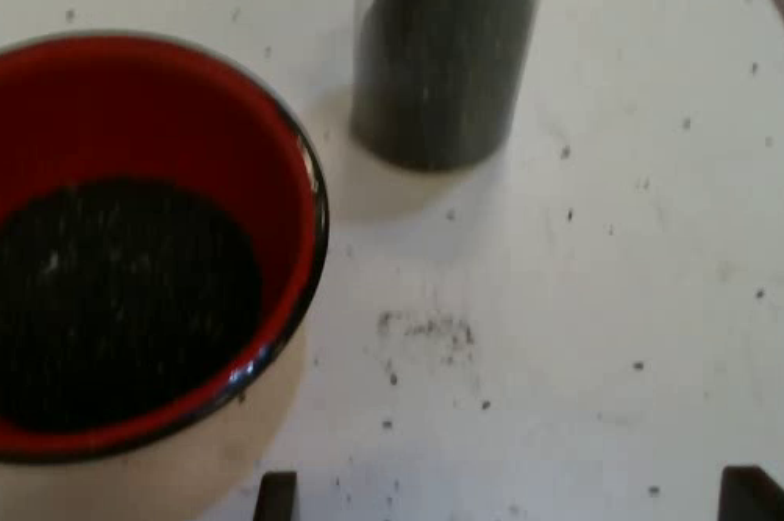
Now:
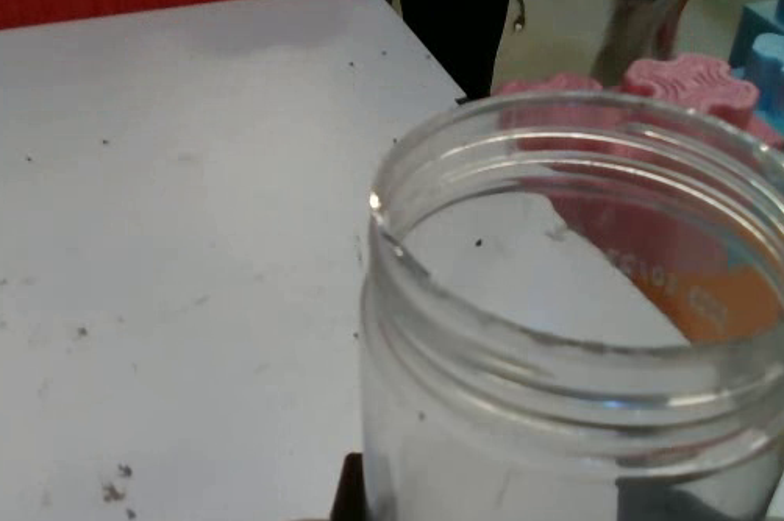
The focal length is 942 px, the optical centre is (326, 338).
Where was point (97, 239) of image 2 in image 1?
out of view
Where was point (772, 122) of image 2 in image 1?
out of view
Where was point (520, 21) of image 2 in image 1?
out of view
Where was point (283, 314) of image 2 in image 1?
out of view
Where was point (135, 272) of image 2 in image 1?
out of view
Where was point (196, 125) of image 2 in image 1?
out of view
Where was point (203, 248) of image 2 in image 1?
out of view
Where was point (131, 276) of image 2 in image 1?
out of view
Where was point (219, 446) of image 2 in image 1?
out of view
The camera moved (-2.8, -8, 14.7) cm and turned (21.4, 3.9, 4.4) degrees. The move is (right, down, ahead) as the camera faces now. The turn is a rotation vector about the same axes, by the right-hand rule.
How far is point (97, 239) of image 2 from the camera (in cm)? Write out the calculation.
In image 1: out of view, so can't triangulate
Estimated depth ≈ 46.3 cm
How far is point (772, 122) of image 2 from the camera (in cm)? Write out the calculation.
In image 1: out of view, so can't triangulate
Estimated depth ≈ 101.7 cm
